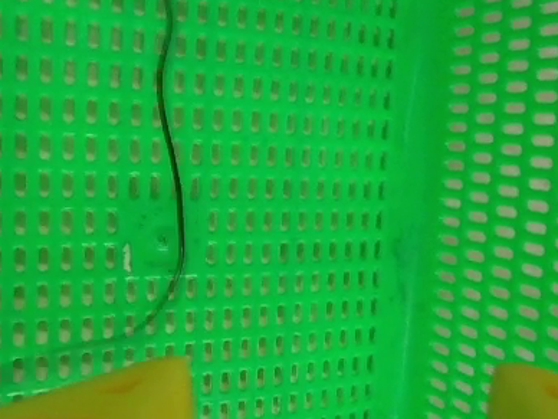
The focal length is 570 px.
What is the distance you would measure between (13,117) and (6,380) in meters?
0.08

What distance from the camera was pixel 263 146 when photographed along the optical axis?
20.1cm

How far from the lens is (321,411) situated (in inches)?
8.79

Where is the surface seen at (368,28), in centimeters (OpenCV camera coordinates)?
(3.4, -6.8, 20.6)

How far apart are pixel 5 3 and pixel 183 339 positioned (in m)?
0.12

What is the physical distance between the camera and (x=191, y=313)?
0.20m

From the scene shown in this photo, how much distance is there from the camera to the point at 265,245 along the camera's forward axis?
0.679 ft

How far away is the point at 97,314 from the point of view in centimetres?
19.2

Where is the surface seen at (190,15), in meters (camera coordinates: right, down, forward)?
(-0.029, -0.064, 0.187)

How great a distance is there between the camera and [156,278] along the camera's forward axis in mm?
197

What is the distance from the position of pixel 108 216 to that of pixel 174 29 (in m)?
0.06

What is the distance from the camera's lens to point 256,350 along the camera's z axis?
21.2 cm

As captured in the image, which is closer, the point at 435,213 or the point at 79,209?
the point at 79,209

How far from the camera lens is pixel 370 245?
21.9cm

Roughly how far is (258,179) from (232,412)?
0.09m

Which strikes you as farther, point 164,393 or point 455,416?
point 455,416

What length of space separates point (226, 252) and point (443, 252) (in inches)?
3.14

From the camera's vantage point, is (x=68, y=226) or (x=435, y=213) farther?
(x=435, y=213)

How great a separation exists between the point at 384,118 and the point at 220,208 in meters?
0.07

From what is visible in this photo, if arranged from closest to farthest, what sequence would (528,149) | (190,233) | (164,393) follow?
(164,393), (528,149), (190,233)

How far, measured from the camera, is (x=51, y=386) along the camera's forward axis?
191 mm

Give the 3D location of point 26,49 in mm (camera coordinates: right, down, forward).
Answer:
(-75, -48, 175)

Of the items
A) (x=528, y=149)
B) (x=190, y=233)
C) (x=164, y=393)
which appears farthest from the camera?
(x=190, y=233)
